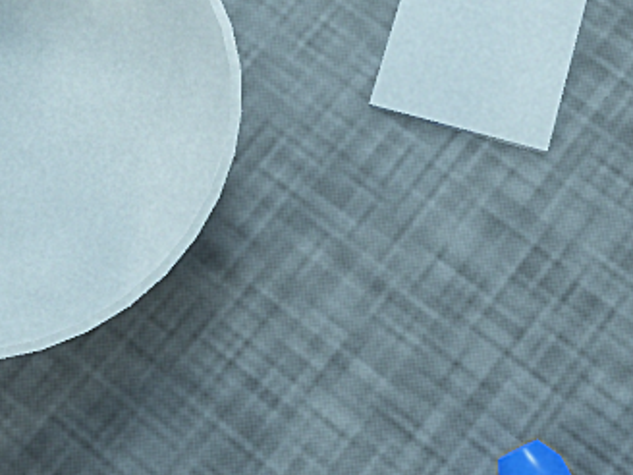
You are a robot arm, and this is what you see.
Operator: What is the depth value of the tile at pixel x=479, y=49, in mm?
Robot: 291 millimetres.
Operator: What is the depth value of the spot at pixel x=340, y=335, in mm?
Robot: 266 millimetres.
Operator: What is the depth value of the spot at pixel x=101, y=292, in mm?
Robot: 251 millimetres.
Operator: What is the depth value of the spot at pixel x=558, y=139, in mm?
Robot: 284 millimetres.
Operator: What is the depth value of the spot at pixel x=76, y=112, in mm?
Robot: 284 millimetres.
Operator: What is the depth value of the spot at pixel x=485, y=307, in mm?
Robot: 268 millimetres.
